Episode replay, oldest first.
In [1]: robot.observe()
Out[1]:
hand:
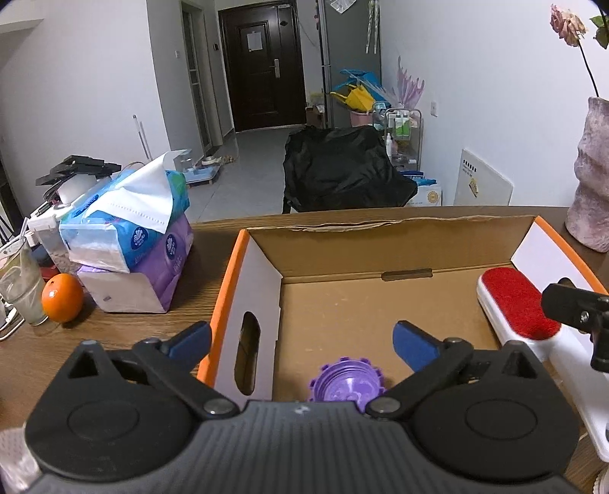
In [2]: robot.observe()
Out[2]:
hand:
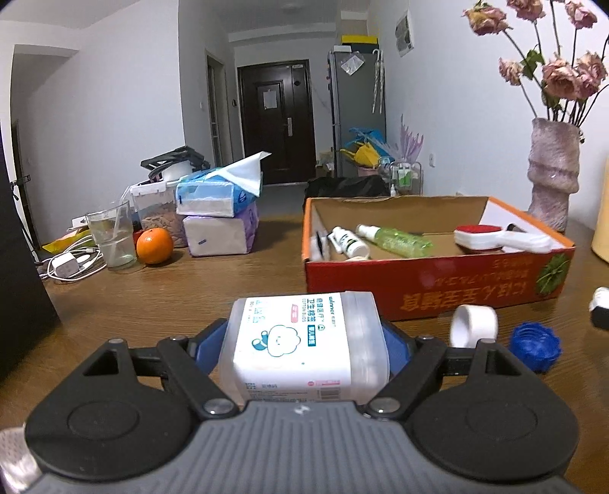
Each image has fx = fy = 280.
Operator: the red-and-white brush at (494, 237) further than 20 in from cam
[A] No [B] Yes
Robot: [A]
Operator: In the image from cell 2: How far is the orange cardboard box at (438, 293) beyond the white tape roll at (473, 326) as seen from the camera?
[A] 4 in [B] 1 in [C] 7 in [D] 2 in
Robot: [D]
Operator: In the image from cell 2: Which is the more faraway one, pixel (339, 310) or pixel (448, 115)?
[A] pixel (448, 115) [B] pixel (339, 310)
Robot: [A]
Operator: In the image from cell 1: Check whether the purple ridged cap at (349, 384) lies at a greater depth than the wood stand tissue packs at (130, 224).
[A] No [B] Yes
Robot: [A]
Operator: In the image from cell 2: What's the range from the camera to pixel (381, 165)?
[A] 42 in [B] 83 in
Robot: [B]
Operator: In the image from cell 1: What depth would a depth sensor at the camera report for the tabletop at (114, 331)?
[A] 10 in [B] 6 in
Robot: [A]
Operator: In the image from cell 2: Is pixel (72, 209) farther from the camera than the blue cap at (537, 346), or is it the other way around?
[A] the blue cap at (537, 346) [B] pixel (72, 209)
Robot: [B]
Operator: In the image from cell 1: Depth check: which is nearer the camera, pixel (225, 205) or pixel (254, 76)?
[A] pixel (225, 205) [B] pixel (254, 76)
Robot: [A]
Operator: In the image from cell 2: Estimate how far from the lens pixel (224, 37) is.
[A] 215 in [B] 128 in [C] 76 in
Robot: [B]
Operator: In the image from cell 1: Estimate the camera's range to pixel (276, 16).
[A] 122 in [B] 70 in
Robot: [A]
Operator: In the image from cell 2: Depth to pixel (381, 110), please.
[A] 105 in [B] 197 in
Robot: [A]
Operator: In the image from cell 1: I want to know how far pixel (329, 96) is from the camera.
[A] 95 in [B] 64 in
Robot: [A]
